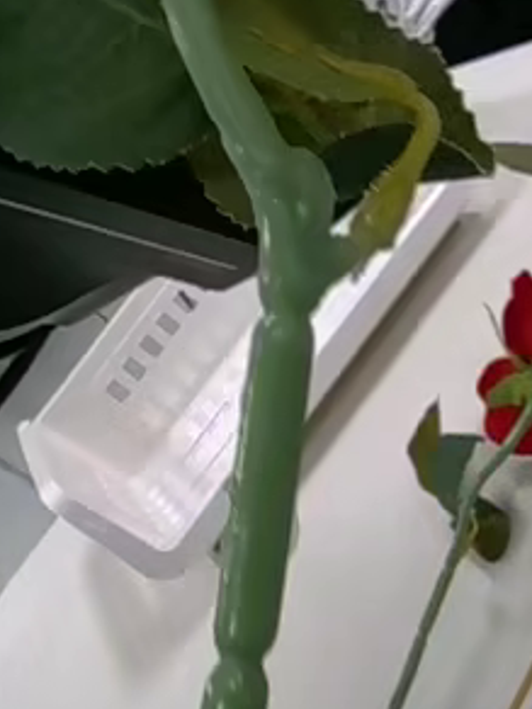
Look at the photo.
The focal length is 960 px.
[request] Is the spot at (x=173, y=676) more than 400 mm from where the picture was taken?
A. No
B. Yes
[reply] B
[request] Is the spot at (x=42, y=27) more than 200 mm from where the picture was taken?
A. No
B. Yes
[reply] A
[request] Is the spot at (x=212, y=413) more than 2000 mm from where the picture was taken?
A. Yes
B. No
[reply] B
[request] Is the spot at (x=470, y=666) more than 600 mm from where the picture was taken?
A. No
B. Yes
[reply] A
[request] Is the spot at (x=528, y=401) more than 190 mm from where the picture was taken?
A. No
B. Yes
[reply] B
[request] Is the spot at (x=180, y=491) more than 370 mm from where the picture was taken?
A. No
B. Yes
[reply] B
